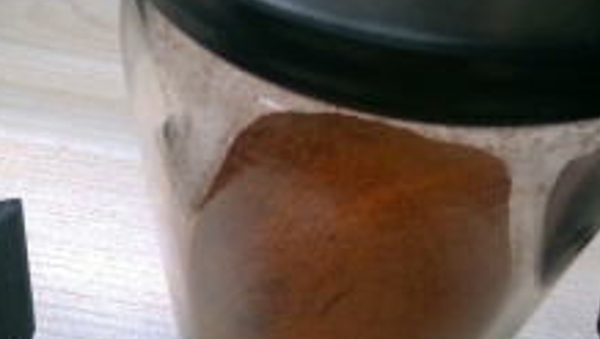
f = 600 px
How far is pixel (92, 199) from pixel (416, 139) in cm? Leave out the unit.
16.9
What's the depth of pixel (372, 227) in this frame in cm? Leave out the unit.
7.6
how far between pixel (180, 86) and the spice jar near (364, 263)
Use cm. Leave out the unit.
3.4
